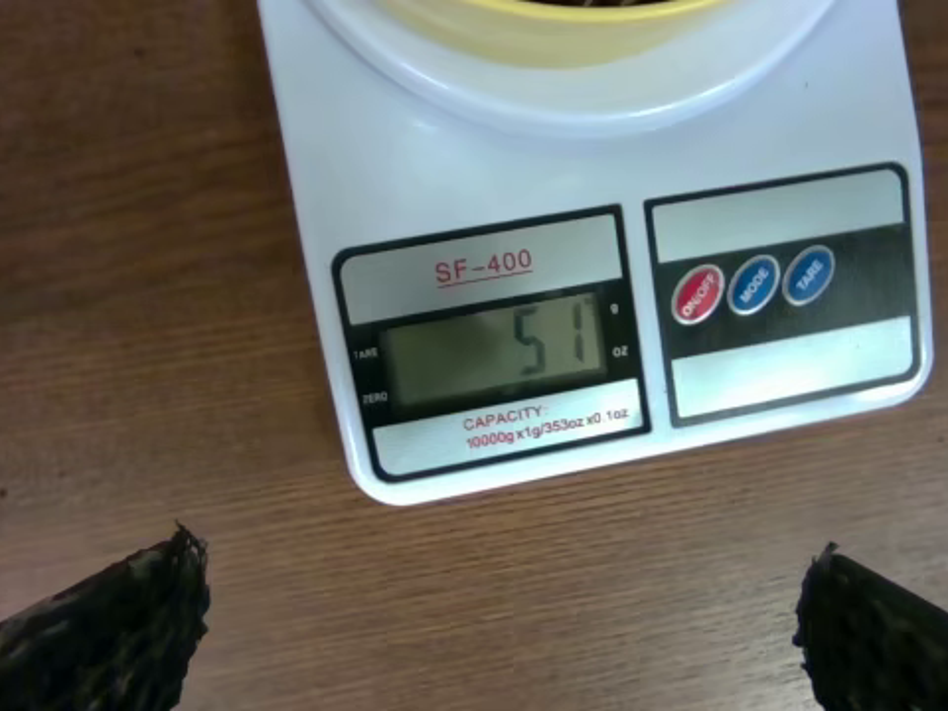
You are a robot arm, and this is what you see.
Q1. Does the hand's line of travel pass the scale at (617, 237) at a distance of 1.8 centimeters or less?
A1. No

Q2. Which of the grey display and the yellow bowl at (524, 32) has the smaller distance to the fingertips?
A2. The grey display

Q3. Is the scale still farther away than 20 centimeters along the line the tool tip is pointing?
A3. No

